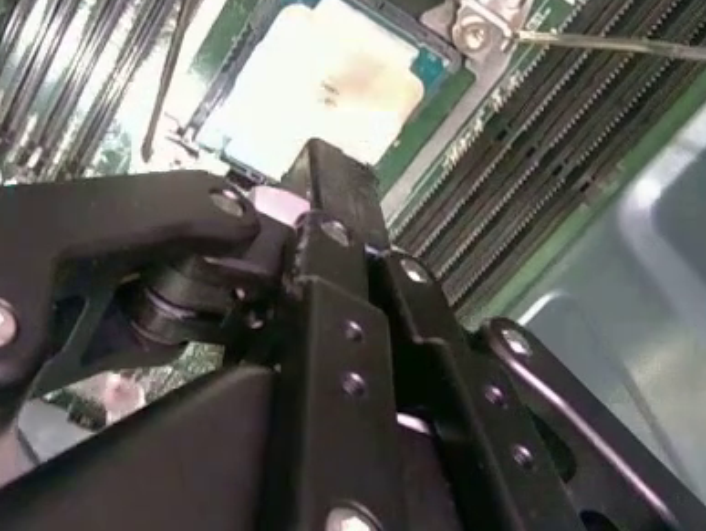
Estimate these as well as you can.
The spot at pixel (x=455, y=345) and the spot at pixel (x=606, y=28): which of them is farther from the lens?
The spot at pixel (x=606, y=28).

how far away is the open motherboard socket at (x=480, y=26) from the camera in this shot
Answer in centimeters. Roughly is fine.
Around 18 cm.

Give me the range from the camera to the spot at pixel (x=95, y=172). Answer in centimeters. Roughly is fine.
Around 20 cm.

am i right that the spot at pixel (x=666, y=84) is further from camera than the spot at pixel (x=498, y=413)
Yep.

Find the distance between the small flat square cpu at (x=327, y=84) and the camera. Answer in centimeters. Roughly is fine.
Around 18 cm.

How much distance lies between the open motherboard socket at (x=480, y=26) and the small flat square cpu at (x=327, y=84), point to point, in centimeters? Roughly is fine.
Around 4 cm.

